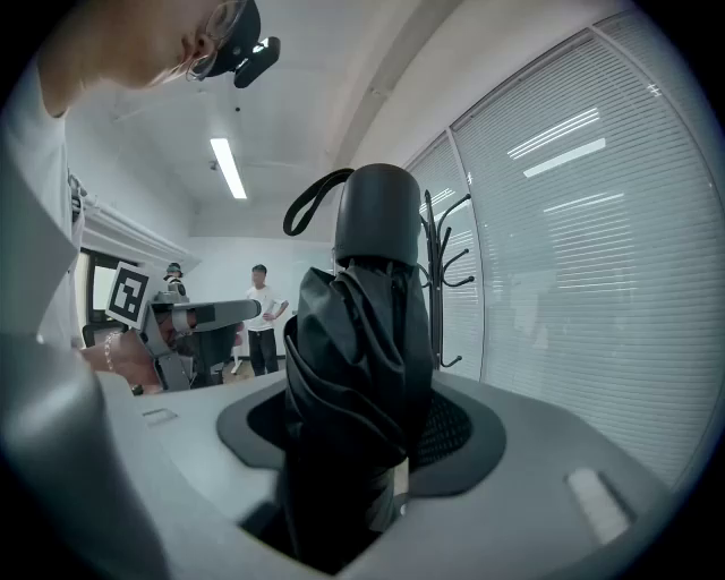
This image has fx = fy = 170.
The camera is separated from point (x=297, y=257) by 349 centimetres.
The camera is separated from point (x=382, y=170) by 9 centimetres.
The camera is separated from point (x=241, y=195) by 213 centimetres.
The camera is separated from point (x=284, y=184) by 274 centimetres.
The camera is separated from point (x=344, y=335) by 7 centimetres.
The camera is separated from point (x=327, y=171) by 263 centimetres.
